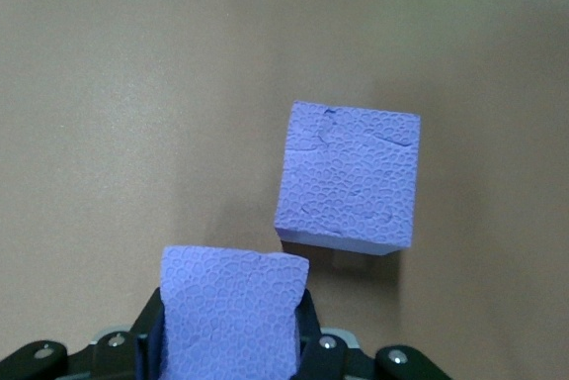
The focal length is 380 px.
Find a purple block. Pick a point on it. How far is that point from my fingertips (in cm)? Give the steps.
Where the fingertips would meet: at (232, 321), depth ≈ 16.4 cm
Purple block: at (350, 159), depth ≈ 17.2 cm
Forward = object depth − fingertip depth = 17.2 − 16.4 = 0.8 cm
Right of the fingertips ≈ 5.3 cm
Down from the fingertips ≈ -7.0 cm
Total distance = √(forward² + right² + down²) = √(0.8² + 5.3² + (-7.0)²) = 8.8 cm
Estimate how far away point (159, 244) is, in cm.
21.8
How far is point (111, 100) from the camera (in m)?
0.238
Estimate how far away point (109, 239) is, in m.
0.217
